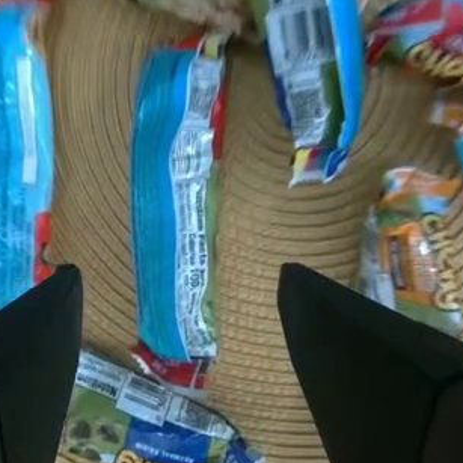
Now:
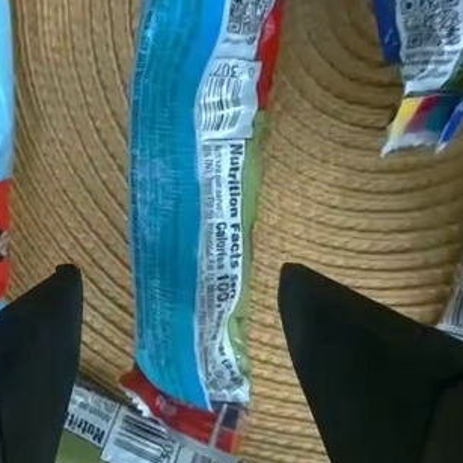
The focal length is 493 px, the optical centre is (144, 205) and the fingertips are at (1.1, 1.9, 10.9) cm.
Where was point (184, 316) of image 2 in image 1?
[169, 298]
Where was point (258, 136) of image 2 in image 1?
[215, 177]
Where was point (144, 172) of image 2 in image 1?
[139, 202]
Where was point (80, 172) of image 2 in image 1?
[97, 205]
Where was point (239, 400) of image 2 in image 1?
[209, 355]
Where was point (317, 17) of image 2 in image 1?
[252, 98]
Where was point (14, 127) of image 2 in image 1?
[53, 176]
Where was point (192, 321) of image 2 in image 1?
[174, 302]
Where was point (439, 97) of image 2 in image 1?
[321, 149]
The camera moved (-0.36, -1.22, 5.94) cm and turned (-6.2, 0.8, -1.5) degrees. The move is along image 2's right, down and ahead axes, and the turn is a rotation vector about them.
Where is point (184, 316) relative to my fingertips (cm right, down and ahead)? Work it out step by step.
Match in image 1: (169, 298)
Lens distortion: small
With the camera's turn undone = (169, 298) rotated by (6.2, -0.8, 1.5) degrees = (160, 244)
Disparity in y = 244 - 316 = -72 px
Pixels from centre = 244 - 205 = 39 px
Depth = (focal length * move down - pixels from centre * move ahead) / disparity = (493 * (-1.22) - 39 * 5.94) / (-72) = (-601.46 - 231.66) / (-72) = -833.12 / (-72) = 11.6 cm
Right of the camera = (x - centre x) * depth / focal length = (184 - 144) * 11.6 / 493 = 0.9 cm
Down from the camera = (y - centre y) * depth / focal length = (316 - 205) * 11.6 / 493 = 2.6 cm
From the fingertips = (right, down, depth) - fingertips = (0.9, 2.6, 11.6) - (1.1, 1.9, 10.9) = (-0.2, 0.7, 0.7) cm
If I closed now, would that point be between the fingertips? yes
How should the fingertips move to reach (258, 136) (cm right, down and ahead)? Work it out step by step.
Match in image 1: (215, 177)
Lens distortion: small
With the camera's turn undone = (215, 177) rotated by (6.2, -0.8, 1.5) degrees = (210, 125)
Disparity in x = 210 - 258 = -48 px
Pixels from centre = 210 - 144 = 66 px
Depth = (focal length * move right - pixels from centre * move ahead) / disparity = (493 * (-0.36) - 66 * 5.94) / (-48) = (-177.48 - 392.04) / (-48) = -569.52 / (-48) = 11.9 cm
Right of the camera = (x - centre x) * depth / focal length = (258 - 144) * 11.9 / 493 = 2.8 cm
Down from the camera = (y - centre y) * depth / focal length = (136 - 205) * 11.9 / 493 = -1.7 cm
From the fingertips = (right, down, depth) - fingertips = (2.8, -1.7, 11.9) - (1.1, 1.9, 10.9) = (1.7, -3.6, 1.0) cm
If I closed now, would that point be between the fingertips? no
